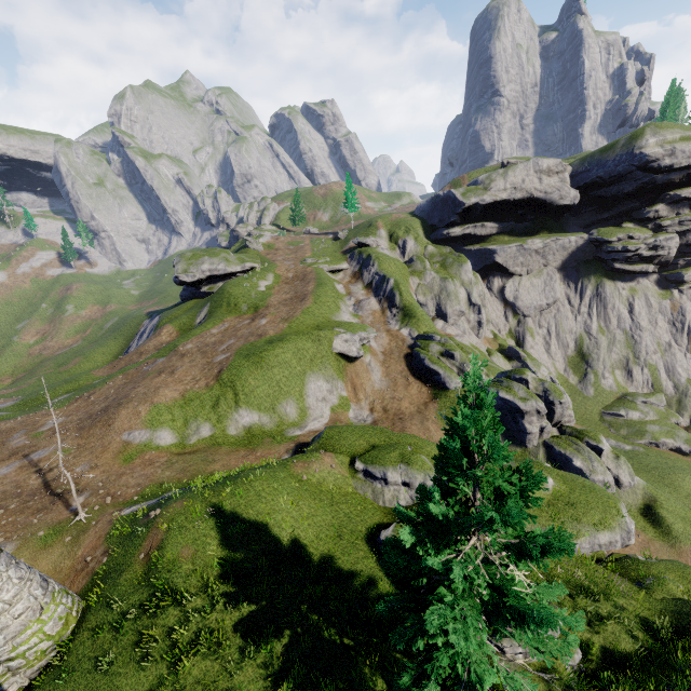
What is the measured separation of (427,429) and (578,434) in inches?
509

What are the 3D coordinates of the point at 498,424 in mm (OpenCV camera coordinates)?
(3835, 1992, 8672)

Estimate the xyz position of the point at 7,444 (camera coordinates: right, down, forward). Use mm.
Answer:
(-27492, 8024, 28062)

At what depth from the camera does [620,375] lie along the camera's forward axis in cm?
5700

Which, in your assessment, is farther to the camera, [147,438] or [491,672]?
[147,438]

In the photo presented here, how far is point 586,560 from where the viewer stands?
16766 millimetres

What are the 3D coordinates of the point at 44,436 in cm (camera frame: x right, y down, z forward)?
(-2502, 759, 2875)

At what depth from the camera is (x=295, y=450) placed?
1103 inches

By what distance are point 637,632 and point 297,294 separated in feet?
136

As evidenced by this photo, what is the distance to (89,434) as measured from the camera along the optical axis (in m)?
28.1

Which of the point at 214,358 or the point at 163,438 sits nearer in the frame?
the point at 163,438

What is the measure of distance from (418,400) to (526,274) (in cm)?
4008

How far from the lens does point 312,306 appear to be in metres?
42.6

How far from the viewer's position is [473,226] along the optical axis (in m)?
62.1

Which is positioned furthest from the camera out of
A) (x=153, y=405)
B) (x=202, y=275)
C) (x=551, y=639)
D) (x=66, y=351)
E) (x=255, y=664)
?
(x=66, y=351)

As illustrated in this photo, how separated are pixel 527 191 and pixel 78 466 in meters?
69.8

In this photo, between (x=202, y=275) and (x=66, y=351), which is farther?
(x=66, y=351)

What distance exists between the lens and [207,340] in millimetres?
38781

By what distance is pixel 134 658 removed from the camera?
13117 mm

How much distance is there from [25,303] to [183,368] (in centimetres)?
7213

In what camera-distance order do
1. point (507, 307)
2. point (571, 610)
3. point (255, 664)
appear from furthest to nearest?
point (507, 307), point (571, 610), point (255, 664)

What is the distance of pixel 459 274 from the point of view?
5691 cm

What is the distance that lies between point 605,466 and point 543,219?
50623 millimetres
